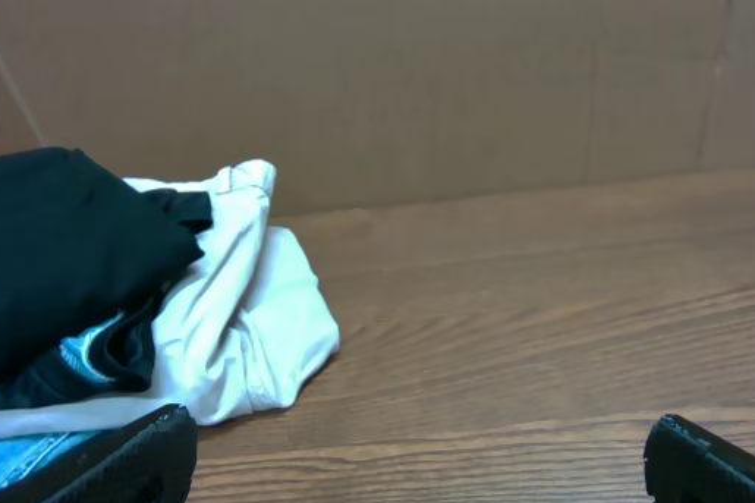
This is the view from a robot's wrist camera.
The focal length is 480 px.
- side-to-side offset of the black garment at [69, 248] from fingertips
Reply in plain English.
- Measured left/right from the fingertips, the black garment at [69, 248] sits 22.4 centimetres left.
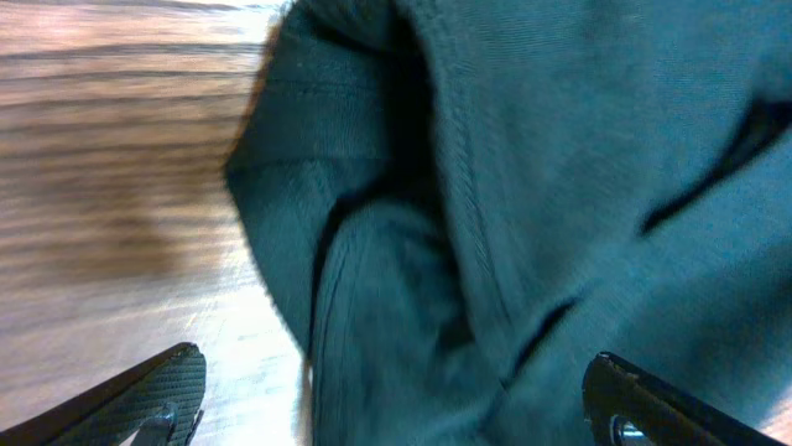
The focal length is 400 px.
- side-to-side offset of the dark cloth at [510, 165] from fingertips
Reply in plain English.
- Measured left/right from the fingertips, the dark cloth at [510, 165] sits 3.5 centimetres right.
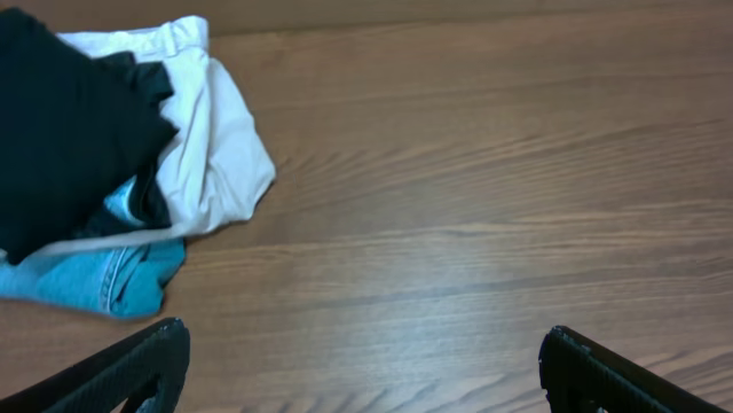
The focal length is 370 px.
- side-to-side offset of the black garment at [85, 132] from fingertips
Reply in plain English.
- Measured left/right from the fingertips, the black garment at [85, 132] sits 26.0 centimetres left.
